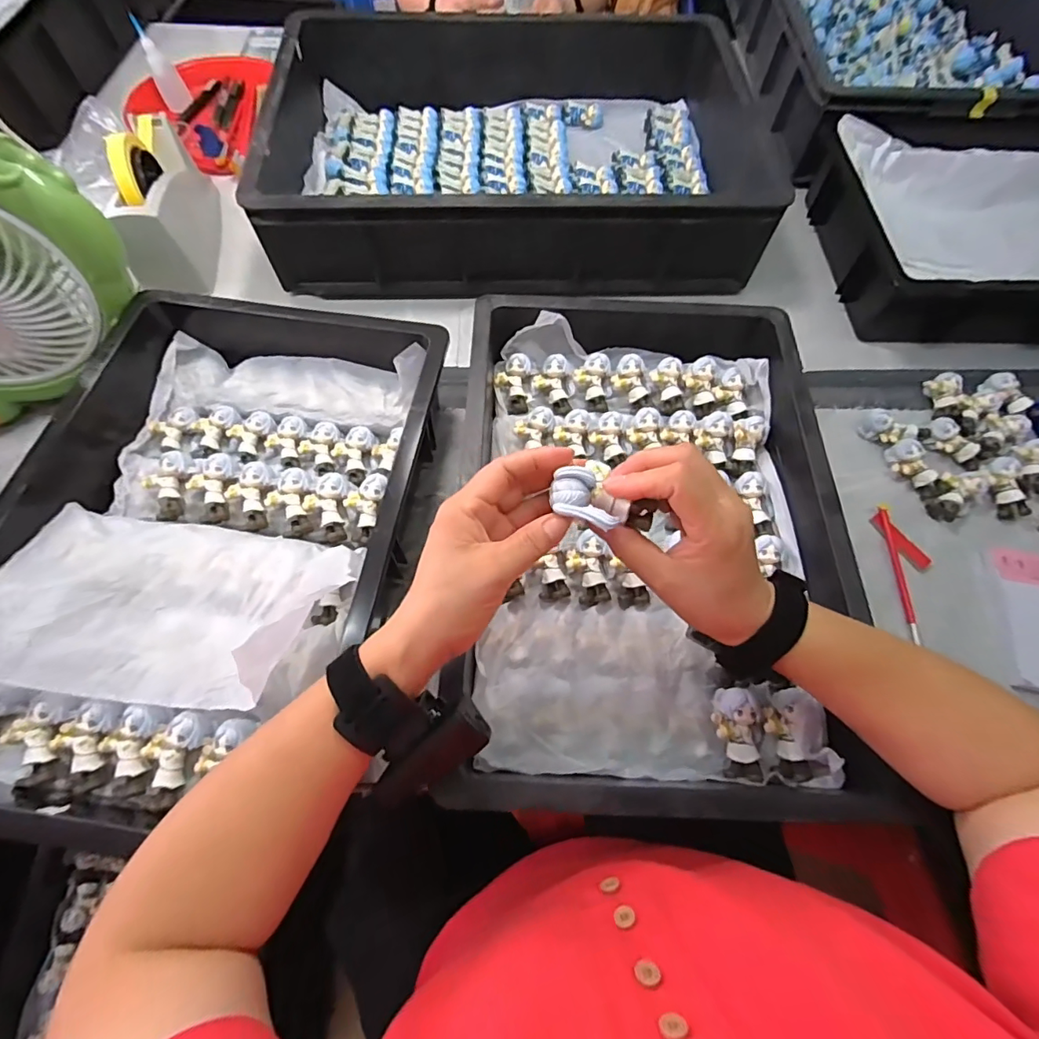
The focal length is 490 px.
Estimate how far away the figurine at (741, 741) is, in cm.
37.6
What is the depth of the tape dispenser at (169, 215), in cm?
59.9
